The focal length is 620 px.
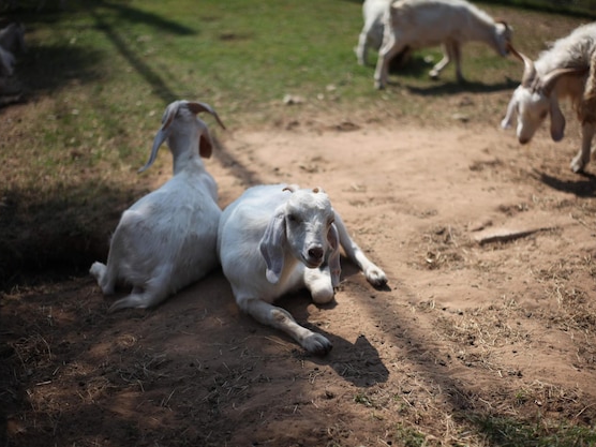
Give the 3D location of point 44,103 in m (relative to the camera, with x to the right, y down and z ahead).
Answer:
(-3.17, -1.50, 7.81)

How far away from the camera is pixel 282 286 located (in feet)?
12.7

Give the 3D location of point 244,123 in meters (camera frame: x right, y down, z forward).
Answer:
(-0.62, -1.16, 7.20)

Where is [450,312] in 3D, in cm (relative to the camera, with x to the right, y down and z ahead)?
(94, 55, 380)

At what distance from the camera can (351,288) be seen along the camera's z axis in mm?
4088

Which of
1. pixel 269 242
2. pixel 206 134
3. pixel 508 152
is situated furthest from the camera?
pixel 508 152

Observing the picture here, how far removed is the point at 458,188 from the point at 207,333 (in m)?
2.84

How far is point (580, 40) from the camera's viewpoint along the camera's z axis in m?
5.79

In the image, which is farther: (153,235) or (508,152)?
(508,152)

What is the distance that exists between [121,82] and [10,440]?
6.34 meters

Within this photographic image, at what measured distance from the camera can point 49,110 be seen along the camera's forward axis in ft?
24.9

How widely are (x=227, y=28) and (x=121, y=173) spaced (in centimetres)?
577

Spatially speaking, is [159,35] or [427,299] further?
[159,35]

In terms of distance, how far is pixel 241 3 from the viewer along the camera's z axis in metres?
12.8

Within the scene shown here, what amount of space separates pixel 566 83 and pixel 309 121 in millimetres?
2792

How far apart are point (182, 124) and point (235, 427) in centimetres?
287

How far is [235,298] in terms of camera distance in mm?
4031

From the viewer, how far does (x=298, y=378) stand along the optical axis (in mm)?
3213

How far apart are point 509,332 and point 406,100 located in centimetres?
507

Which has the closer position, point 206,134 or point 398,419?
point 398,419

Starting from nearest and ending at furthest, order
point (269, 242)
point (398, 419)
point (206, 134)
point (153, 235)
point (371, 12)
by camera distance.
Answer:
point (398, 419)
point (269, 242)
point (153, 235)
point (206, 134)
point (371, 12)

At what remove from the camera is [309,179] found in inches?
225

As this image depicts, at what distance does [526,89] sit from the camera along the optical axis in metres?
6.02
